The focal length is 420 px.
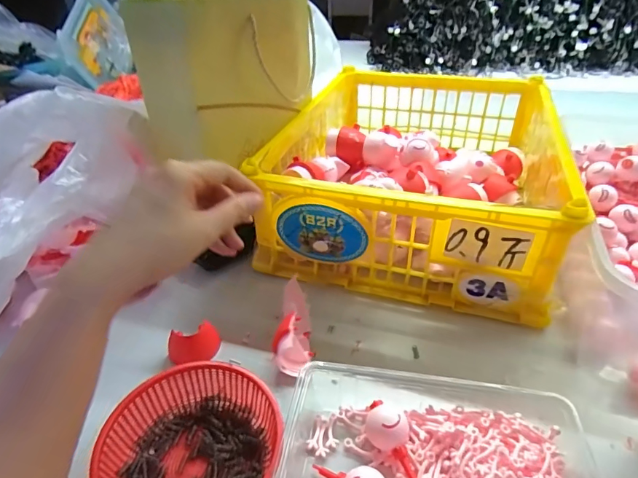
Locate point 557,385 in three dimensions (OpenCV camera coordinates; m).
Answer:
(0.230, 0.142, 0.406)

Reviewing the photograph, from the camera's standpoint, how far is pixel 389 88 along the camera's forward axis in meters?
0.789

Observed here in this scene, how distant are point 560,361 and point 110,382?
48.6 centimetres

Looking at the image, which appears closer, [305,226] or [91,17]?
[305,226]

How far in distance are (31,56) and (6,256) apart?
2.783 feet

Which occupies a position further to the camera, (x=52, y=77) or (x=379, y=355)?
(x=52, y=77)

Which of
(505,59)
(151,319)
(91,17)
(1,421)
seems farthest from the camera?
(505,59)

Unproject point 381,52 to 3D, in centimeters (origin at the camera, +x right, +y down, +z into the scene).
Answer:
(19.9, -58.7, 132.5)

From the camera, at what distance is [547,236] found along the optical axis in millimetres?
399

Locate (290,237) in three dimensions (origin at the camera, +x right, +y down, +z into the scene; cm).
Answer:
(-3.3, -0.1, 49.7)

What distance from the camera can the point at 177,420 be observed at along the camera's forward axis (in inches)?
14.55

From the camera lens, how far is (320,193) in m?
0.449

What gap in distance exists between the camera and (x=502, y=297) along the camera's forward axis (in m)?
0.459

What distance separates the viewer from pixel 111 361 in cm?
48.0

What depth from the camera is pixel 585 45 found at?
1.173 metres

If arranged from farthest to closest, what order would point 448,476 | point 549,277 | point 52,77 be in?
point 52,77 > point 549,277 > point 448,476

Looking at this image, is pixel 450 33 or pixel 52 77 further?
pixel 450 33

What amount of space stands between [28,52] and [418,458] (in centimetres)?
116.3

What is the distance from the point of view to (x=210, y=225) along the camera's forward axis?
29.1 cm

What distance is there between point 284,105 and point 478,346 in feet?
1.243

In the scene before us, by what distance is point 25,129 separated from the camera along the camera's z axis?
1.471 ft

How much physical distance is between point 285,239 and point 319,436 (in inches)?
8.77

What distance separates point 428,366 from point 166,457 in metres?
0.251
